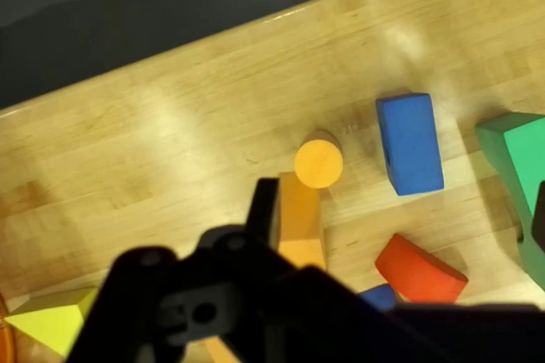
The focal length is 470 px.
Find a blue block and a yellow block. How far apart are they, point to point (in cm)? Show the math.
Blue block: pixel (403, 111), depth ≈ 34.9 cm
Yellow block: pixel (319, 157), depth ≈ 35.6 cm
Gap in the image plane ≈ 7.2 cm
Depth gap = 35.6 - 34.9 = 0.7 cm
Total distance = sqrt(gap in the image plane^2 + depth gap^2) = sqrt(7.2^2 + 0.7^2) = 7.2 cm
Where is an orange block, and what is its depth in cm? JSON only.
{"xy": [420, 276], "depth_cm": 39.9}
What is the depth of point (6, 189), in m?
0.449
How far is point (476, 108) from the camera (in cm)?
42.0
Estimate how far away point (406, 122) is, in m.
0.350
